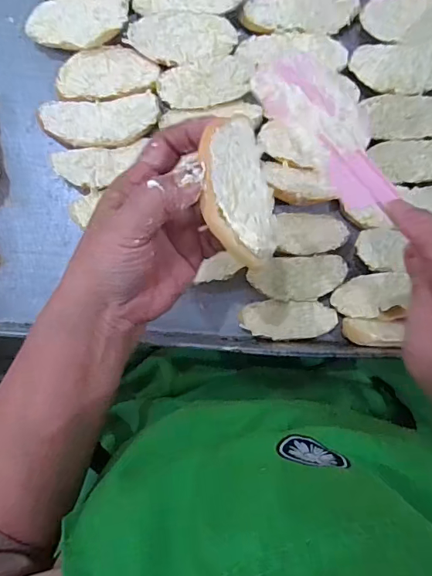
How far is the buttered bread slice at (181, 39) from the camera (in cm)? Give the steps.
Edge pixels: (128, 44), (236, 29)
True span ≈ 9.3 cm
Span in the image = √((236 − 128)² + (44 − 29)²) = 109 px
Focal length ≈ 440 px
Depth = focal length × true span ÷ span in the image = 440 × 9.3 ÷ 109 = 37.5 cm
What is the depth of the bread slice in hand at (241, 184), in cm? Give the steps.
Edge pixels: (236, 118), (244, 266)
True span ≈ 8.3 cm
Span in the image = √((244 − 236)² + (266 − 118)²) = 148 px
Depth = focal length × true span ÷ span in the image = 440 × 8.3 ÷ 148 = 24.7 cm
